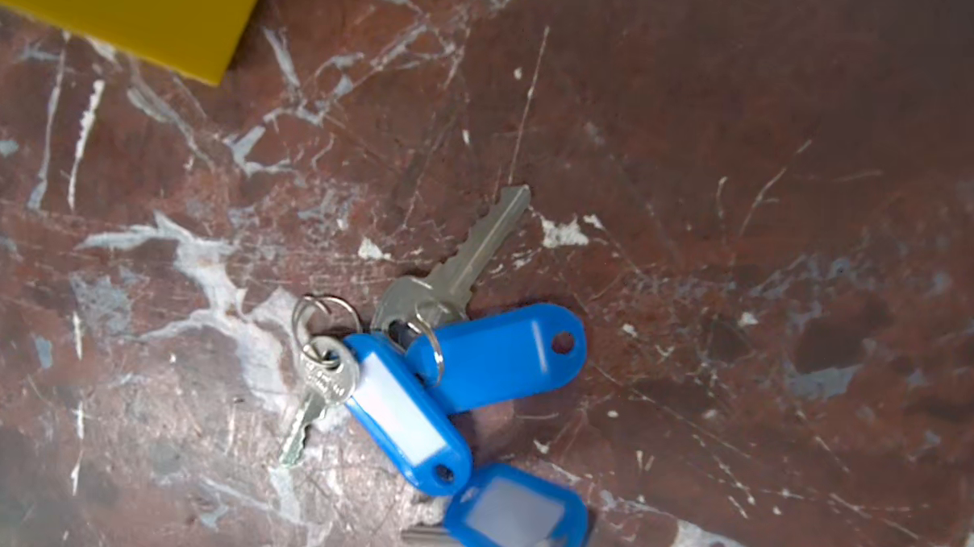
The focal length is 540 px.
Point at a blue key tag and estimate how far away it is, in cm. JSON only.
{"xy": [391, 404], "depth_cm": 14.4}
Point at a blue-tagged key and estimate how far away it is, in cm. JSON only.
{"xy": [514, 353], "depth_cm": 14.1}
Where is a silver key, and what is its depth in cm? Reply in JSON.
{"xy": [429, 300], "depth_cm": 14.3}
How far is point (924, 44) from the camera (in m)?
0.126
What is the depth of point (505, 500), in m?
0.143
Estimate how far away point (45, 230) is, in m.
0.146
